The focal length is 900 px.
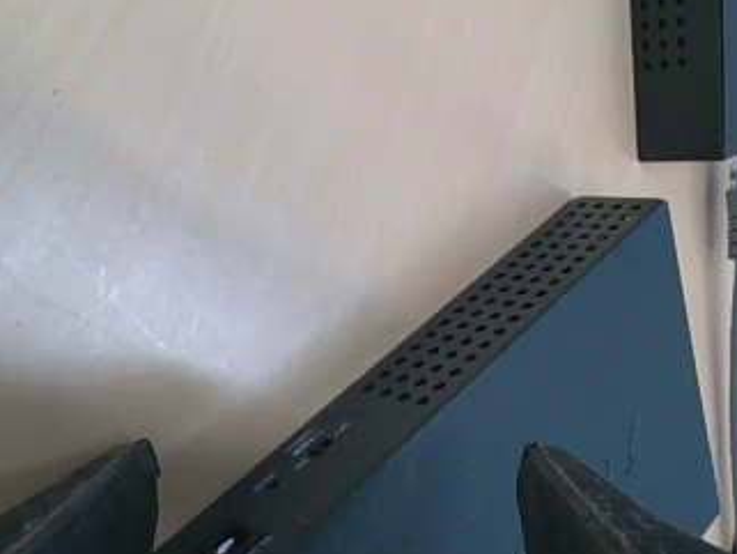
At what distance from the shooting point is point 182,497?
159 mm

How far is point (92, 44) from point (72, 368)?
0.166ft

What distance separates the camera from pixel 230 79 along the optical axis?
0.526ft

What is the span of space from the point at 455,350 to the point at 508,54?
0.073 meters

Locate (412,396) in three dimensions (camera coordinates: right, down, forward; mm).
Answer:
(8, 23, 172)

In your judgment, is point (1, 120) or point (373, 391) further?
point (373, 391)

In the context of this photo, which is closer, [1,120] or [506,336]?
[1,120]

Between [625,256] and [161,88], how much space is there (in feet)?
0.347

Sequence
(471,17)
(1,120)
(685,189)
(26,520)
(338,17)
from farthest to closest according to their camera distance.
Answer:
(685,189)
(471,17)
(338,17)
(1,120)
(26,520)

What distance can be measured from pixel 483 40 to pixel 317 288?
7.0 centimetres

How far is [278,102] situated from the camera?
0.550 ft

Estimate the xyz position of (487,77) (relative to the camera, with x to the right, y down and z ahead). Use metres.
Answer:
(0.027, -0.044, 0.207)

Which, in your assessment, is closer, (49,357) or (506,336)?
(49,357)

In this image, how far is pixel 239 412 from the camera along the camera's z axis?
0.544 feet

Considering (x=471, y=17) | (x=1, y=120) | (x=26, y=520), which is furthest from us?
(x=471, y=17)

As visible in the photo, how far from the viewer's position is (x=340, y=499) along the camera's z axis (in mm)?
152

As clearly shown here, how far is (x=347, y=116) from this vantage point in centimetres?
17.9

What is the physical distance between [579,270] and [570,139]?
0.051 m

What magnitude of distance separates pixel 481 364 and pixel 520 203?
0.190ft

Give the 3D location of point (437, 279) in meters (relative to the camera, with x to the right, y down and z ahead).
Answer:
(0.015, 0.001, 0.200)

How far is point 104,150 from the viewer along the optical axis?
14.5 centimetres

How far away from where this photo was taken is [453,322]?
0.193m

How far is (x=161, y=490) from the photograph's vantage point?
0.510ft
